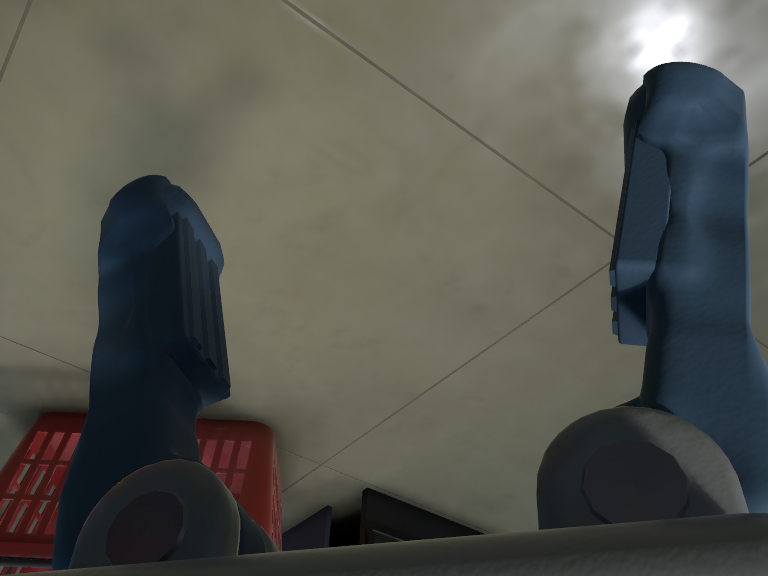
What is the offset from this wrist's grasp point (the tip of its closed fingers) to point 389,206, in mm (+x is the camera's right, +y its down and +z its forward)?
(2, -64, 592)

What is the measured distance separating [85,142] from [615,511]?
2.296 ft

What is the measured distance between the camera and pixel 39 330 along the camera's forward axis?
0.88 meters

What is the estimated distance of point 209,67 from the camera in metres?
0.61

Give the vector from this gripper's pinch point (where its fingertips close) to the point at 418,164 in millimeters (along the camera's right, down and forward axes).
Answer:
(30, -100, 553)

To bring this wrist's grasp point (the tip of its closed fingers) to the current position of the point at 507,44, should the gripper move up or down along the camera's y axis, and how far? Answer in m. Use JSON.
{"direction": "up", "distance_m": 0.185}

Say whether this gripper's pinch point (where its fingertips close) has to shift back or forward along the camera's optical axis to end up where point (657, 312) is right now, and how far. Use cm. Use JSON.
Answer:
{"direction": "back", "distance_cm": 4.2}

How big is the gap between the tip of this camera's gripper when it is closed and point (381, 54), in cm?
50.5

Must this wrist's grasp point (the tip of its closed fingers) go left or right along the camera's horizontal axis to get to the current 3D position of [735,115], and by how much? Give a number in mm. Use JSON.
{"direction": "right", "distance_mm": 44}

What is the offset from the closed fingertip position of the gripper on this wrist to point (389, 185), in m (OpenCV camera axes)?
(0.002, -0.083, 0.573)

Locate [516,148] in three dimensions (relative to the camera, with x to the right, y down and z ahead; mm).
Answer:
(126, -132, 658)

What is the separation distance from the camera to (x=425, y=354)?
0.89m

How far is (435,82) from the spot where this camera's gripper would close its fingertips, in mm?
517

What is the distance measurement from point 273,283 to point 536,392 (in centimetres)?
39.0

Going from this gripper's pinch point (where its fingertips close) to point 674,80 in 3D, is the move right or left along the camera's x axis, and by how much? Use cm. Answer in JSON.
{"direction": "right", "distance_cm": 3.7}

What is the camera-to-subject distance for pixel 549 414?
0.97 metres

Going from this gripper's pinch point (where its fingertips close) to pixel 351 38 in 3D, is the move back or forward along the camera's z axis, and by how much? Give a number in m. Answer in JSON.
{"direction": "forward", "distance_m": 0.463}

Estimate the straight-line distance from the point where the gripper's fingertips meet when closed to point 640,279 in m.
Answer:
0.05

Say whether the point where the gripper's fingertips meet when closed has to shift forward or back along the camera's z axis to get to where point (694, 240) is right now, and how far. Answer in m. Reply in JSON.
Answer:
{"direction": "back", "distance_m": 0.039}

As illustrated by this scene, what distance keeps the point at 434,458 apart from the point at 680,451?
103.8cm
